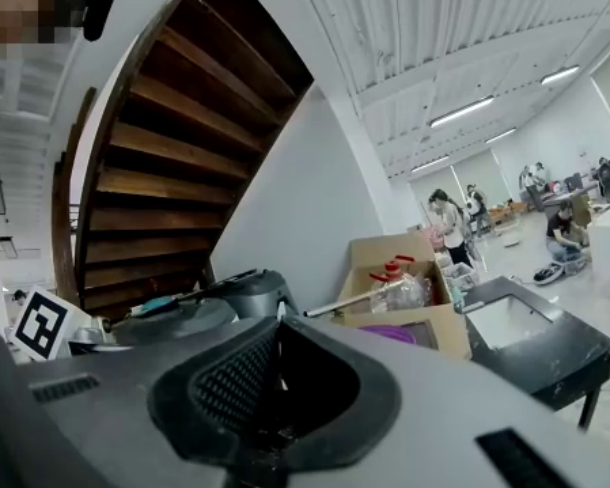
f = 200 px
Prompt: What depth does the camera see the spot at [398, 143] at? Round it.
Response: 3.41 m

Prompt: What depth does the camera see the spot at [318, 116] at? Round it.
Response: 1.54 m

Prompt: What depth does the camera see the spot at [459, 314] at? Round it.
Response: 0.72 m

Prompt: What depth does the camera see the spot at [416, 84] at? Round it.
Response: 1.73 m

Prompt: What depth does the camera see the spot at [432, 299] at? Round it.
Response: 1.06 m

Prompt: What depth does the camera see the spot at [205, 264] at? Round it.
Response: 2.09 m

